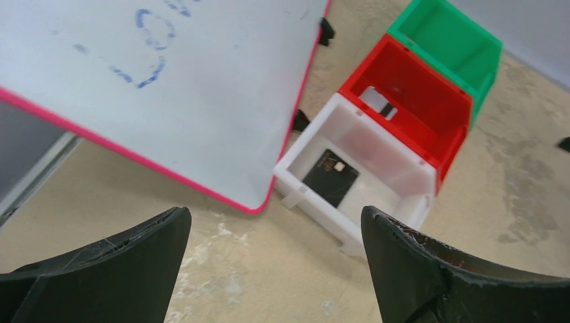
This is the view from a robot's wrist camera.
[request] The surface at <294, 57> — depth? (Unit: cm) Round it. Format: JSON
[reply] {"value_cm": 36}
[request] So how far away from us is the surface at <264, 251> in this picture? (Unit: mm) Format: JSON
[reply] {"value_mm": 331}
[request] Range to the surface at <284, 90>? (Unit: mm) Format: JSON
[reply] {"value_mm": 343}
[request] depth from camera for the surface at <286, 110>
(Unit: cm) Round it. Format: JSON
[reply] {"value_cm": 35}
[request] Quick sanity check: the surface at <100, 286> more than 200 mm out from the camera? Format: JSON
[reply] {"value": false}
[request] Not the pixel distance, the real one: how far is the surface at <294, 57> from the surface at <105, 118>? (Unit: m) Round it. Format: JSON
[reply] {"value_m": 0.23}
